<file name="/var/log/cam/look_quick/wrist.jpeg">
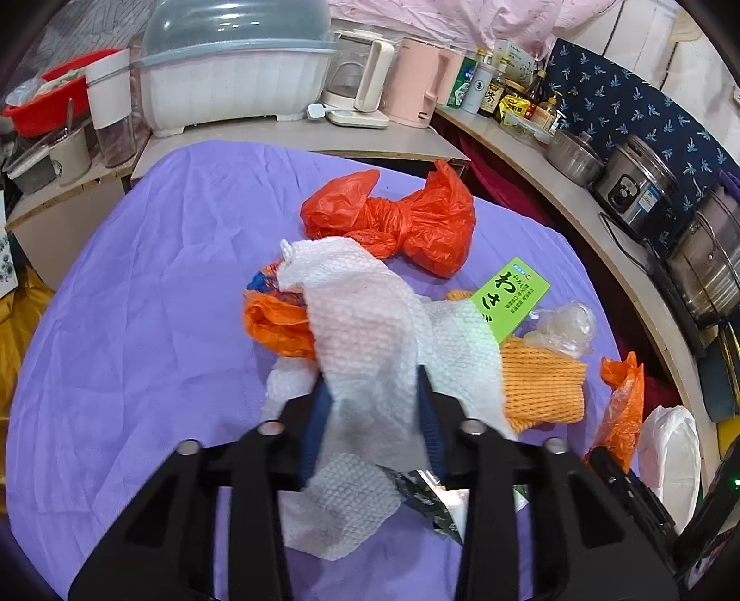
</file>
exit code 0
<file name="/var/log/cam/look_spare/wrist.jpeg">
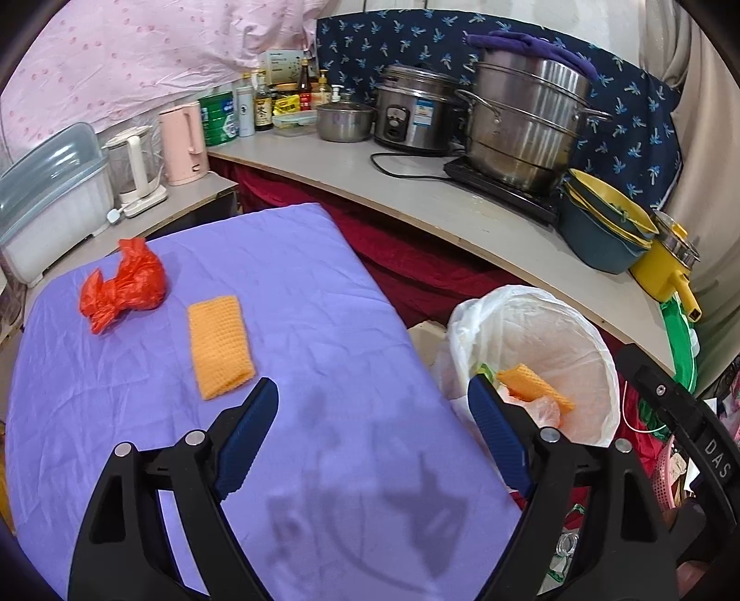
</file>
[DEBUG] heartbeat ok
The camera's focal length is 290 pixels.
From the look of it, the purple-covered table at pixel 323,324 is 33.4 centimetres from the camera.
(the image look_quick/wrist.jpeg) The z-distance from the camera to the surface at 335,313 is 10.9 centimetres.
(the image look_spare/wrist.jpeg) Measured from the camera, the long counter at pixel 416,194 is 53.5 centimetres away.
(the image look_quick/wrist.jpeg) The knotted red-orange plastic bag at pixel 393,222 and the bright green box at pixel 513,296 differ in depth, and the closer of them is the bright green box.
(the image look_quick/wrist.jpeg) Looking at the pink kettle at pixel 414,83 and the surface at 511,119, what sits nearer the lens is the pink kettle at pixel 414,83.
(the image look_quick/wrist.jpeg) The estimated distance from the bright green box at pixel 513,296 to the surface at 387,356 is 13.2 centimetres.
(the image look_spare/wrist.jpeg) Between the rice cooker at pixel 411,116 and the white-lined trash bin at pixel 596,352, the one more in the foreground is the white-lined trash bin.
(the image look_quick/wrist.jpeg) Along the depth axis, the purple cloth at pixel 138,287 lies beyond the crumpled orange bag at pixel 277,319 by 5.8 centimetres.
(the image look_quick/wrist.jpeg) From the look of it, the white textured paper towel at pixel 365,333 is 10.8 centimetres from the camera.
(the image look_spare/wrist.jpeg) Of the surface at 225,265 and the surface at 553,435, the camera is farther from the surface at 225,265.
